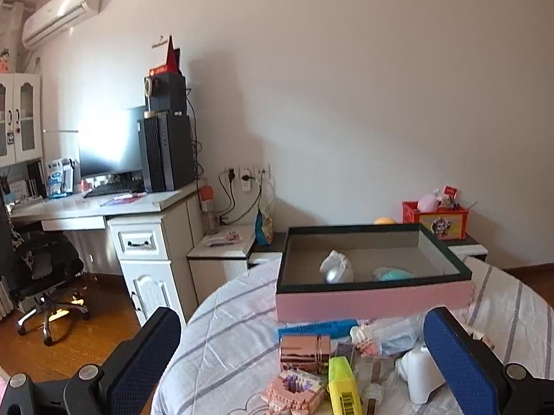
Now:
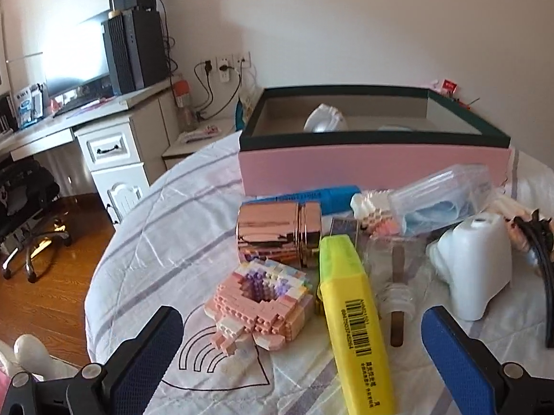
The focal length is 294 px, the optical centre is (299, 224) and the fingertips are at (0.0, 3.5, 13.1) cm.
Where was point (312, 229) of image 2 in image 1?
[325, 352]
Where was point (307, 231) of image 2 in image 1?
[321, 353]
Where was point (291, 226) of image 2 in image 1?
[312, 350]
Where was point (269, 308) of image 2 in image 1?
[300, 396]
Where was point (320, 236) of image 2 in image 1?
[329, 356]
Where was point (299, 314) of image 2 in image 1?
[316, 399]
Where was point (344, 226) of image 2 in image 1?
[344, 348]
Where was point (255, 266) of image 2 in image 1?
[291, 373]
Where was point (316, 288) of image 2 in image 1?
[326, 386]
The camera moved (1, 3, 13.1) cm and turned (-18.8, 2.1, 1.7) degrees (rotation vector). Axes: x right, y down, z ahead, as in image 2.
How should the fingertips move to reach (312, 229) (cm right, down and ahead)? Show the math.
In image 1: (325, 352)
Lens distortion: too large to triangulate
Depth by eye ≈ 17.6 cm
Right of the camera = (x − centre x) × depth ÷ focal length = (312 − 299) × 17.6 ÷ 294 = 0.8 cm
Down from the camera = (y − centre y) × depth ÷ focal length = (229 − 224) × 17.6 ÷ 294 = 0.3 cm
From the fingertips = (right, down, depth) − fingertips = (0.8, 0.3, 17.6) − (0.0, 3.5, 13.1) = (0.8, -3.2, 4.5) cm
Would closing now pinch that exact spot? no
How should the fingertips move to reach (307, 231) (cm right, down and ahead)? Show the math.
In image 1: (321, 353)
Lens distortion: too large to triangulate
Depth by eye ≈ 17.5 cm
Right of the camera = (x − centre x) × depth ÷ focal length = (307 − 299) × 17.5 ÷ 294 = 0.5 cm
Down from the camera = (y − centre y) × depth ÷ focal length = (231 − 224) × 17.5 ÷ 294 = 0.4 cm
From the fingertips = (right, down, depth) − fingertips = (0.5, 0.4, 17.5) − (0.0, 3.5, 13.1) = (0.5, -3.1, 4.4) cm
Would closing now pinch that exact spot? no
